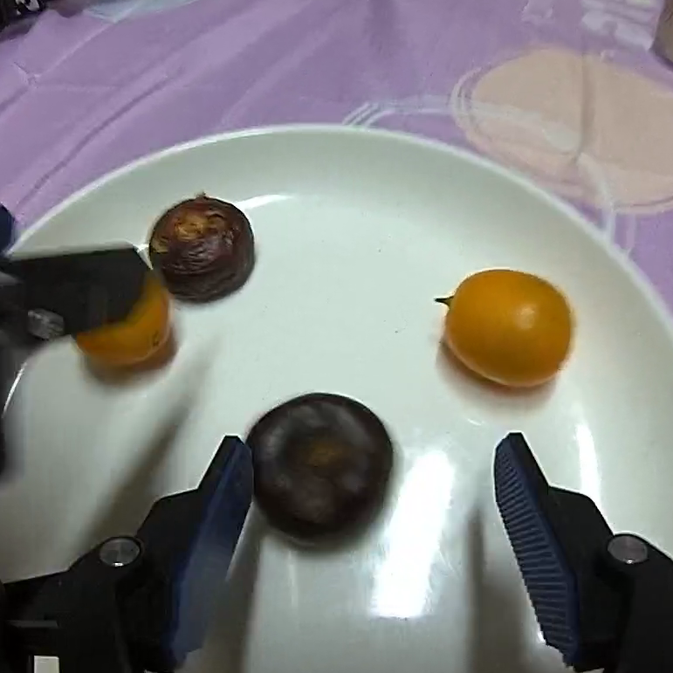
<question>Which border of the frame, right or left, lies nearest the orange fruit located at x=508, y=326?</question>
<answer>right</answer>
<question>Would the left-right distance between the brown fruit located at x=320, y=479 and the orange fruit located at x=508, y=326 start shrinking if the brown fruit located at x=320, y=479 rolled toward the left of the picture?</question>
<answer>no</answer>
